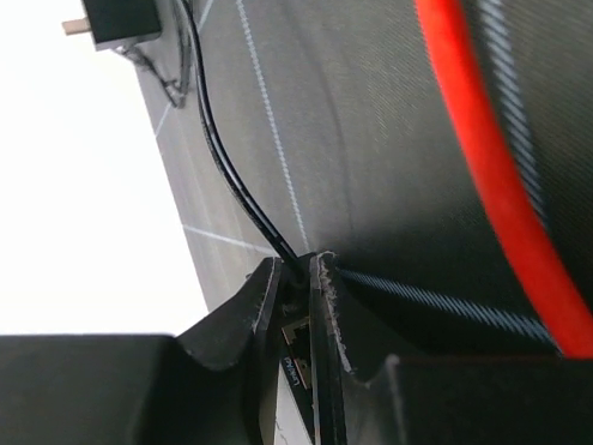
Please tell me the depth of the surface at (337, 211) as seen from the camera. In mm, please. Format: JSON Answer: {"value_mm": 133}
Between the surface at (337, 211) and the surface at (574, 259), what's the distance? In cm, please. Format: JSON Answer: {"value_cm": 7.5}
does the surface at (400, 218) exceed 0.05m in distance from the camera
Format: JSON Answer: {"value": true}
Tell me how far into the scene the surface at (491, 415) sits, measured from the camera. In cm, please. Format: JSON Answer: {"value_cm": 3.1}
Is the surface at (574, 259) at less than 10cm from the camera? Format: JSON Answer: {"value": true}
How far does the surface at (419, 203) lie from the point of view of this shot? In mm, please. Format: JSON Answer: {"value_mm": 94}
